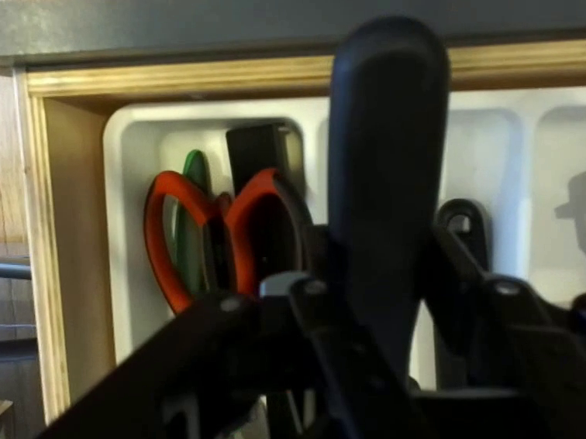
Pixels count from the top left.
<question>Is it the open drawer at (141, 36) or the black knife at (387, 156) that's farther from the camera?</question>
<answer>The open drawer</answer>
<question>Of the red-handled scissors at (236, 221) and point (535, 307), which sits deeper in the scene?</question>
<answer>The red-handled scissors at (236, 221)</answer>
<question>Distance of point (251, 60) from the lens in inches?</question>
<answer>8.5 in</answer>
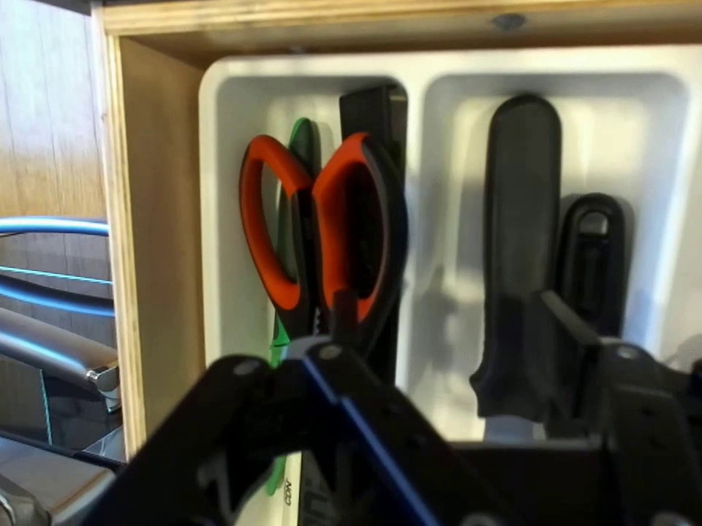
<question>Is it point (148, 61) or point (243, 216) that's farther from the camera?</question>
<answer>Point (243, 216)</answer>
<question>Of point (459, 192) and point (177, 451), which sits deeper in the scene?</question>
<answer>Point (459, 192)</answer>
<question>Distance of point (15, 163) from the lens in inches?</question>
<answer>58.7 in</answer>
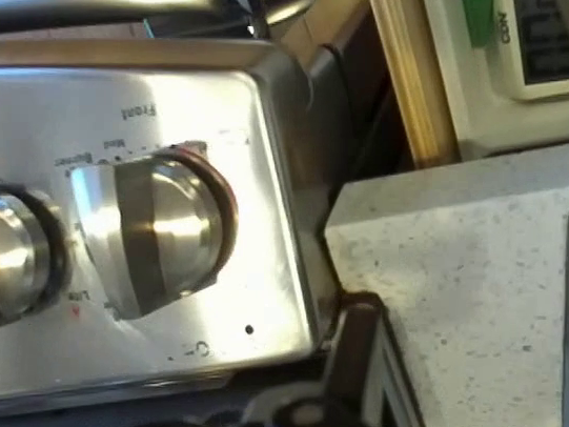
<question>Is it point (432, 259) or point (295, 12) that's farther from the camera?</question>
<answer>Point (295, 12)</answer>
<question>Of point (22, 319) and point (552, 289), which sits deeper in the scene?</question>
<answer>Point (22, 319)</answer>
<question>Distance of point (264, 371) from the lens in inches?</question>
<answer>11.7 in</answer>
